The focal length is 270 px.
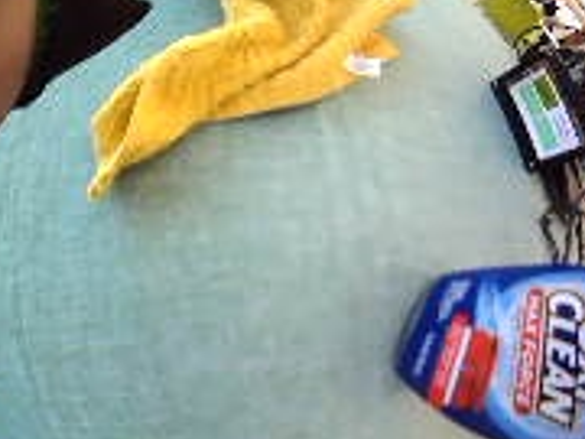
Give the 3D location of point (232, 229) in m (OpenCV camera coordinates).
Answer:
(-0.032, 0.005, 0.140)

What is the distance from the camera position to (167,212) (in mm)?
135

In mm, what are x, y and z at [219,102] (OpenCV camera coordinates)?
(-42, -67, 140)

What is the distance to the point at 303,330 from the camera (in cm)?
13.3

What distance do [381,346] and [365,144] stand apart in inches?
5.09

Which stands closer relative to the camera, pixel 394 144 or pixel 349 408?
pixel 349 408

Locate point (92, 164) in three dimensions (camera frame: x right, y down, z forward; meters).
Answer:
(-0.121, -0.036, 0.131)

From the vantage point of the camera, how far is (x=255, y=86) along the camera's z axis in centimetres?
14.5

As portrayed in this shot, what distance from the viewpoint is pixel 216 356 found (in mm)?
122

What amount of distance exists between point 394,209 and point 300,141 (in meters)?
0.074

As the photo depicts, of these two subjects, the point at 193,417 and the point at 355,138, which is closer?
the point at 193,417

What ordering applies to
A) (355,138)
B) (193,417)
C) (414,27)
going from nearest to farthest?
(193,417)
(355,138)
(414,27)

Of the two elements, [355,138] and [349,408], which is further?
[355,138]

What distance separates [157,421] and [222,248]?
10.6 centimetres

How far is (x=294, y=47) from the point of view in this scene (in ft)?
0.479

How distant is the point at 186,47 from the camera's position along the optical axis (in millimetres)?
110

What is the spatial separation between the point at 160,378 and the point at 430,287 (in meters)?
0.166

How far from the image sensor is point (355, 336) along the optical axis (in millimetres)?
136

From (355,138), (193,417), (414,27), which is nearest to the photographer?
(193,417)

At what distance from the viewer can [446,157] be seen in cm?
18.8

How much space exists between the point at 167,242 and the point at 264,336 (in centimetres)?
7.1

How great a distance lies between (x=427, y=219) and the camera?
0.546ft

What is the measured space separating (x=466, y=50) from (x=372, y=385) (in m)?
0.408
